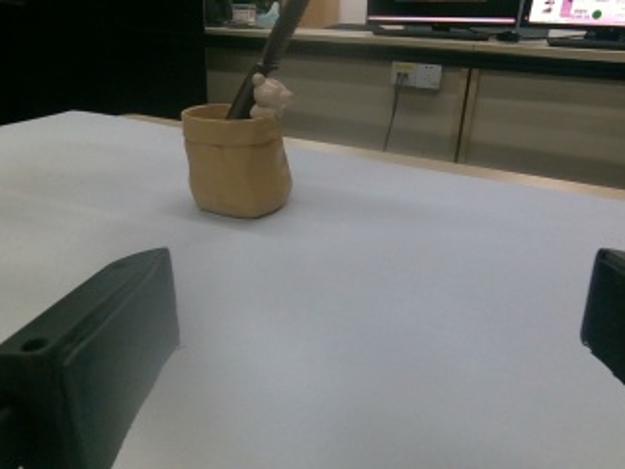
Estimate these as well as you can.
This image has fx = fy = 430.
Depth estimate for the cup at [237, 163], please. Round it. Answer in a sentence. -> Its depth is about 32 cm.
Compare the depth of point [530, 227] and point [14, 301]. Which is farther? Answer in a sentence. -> It's point [530, 227].
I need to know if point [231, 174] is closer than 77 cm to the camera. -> Yes.
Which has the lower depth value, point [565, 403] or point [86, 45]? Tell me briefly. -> Going with point [565, 403].
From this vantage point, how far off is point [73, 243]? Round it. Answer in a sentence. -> Point [73, 243] sits about 31 cm away.
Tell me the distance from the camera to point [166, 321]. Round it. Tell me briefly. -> Depth: 9 cm.
